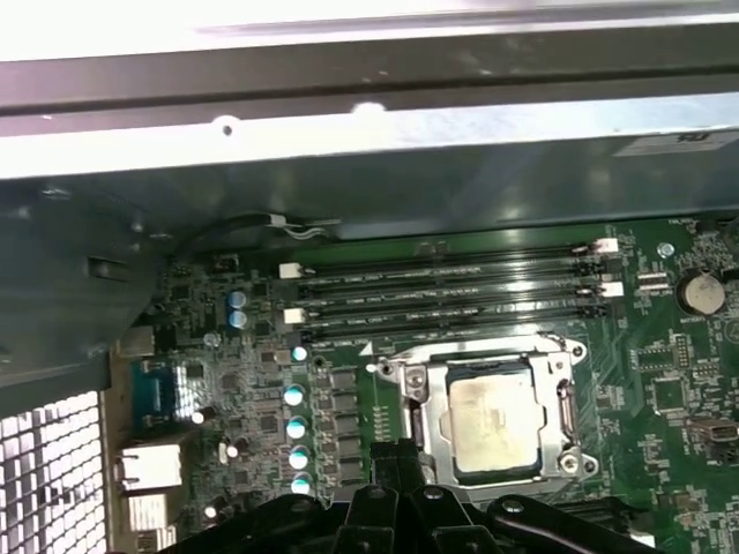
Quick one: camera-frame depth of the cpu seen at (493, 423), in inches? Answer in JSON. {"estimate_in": 8.3}
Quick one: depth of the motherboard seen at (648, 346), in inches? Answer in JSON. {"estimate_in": 8.9}
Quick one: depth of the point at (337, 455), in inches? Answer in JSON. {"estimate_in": 8.4}
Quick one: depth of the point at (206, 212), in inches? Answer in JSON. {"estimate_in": 6.1}
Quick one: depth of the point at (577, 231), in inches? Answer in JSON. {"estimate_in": 8.9}
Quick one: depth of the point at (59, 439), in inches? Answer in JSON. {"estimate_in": 6.0}
